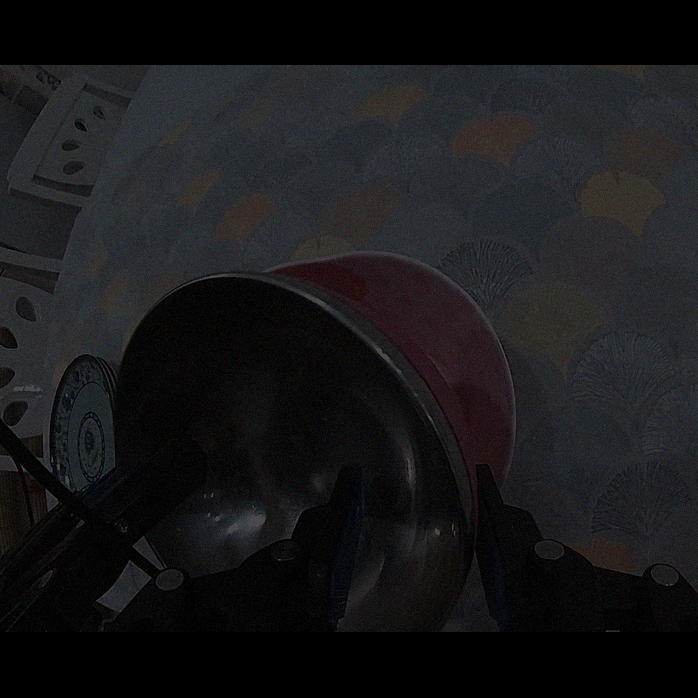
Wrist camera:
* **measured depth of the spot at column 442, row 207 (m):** 0.219
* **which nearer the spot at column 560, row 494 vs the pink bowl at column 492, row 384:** pink bowl at column 492, row 384
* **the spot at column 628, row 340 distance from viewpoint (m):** 0.157
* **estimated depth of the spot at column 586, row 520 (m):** 0.147
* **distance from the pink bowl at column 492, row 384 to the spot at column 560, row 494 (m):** 0.080
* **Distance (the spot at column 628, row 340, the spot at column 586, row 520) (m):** 0.093
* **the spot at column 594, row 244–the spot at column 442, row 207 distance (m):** 0.092
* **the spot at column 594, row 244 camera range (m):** 0.175
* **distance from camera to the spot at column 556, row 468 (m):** 0.160
